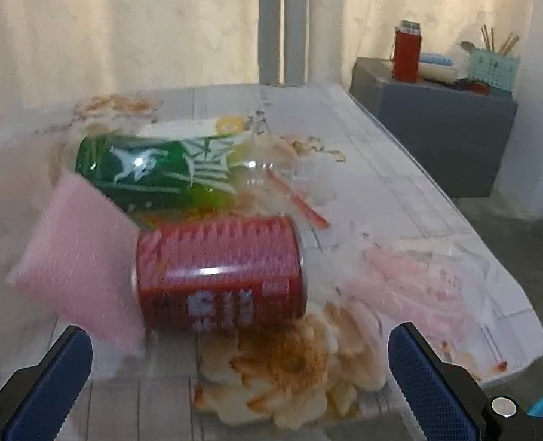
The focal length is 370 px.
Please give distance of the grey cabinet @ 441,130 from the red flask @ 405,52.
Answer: Best guess: 0.269 m.
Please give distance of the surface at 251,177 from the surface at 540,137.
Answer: Best guess: 1.287 m.
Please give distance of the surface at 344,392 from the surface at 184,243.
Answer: Best guess: 0.122 m.
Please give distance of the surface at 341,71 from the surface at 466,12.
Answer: Best guess: 0.598 m.
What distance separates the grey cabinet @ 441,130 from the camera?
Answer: It's 1.058 m away.
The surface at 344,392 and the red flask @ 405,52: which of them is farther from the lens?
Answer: The red flask @ 405,52 is more distant.
